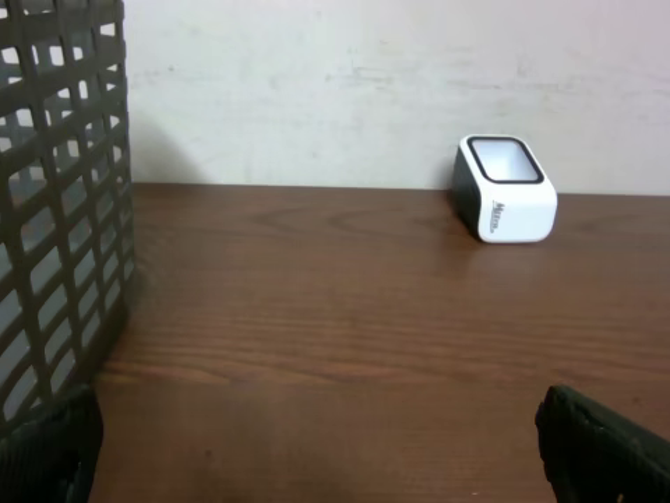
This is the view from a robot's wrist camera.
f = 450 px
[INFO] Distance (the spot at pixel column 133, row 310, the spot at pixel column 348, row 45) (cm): 38.8
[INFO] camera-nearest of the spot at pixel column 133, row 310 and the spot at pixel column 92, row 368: spot at pixel column 92, row 368
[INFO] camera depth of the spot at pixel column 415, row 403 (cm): 31.5
